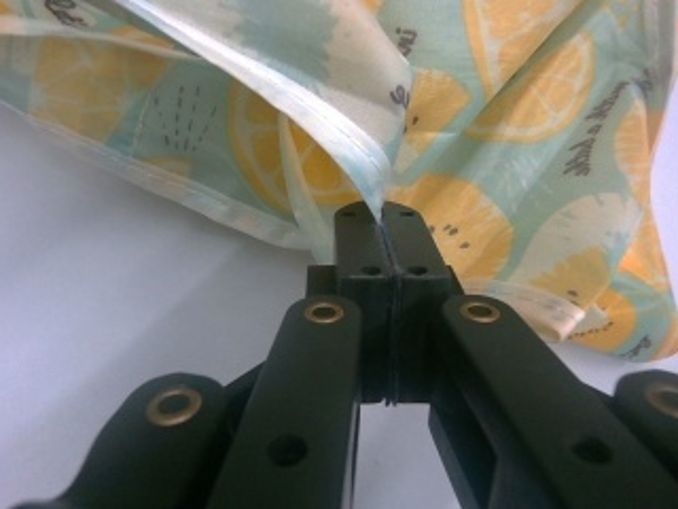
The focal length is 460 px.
Input: Point to any hem. Format: JSON
Output: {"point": [376, 168]}
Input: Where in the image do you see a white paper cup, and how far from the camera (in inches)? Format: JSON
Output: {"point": null, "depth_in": null}
Input: Quick one: depth of the surface at (68,461) (inches)? Round it. Format: JSON
Output: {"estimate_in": 5}
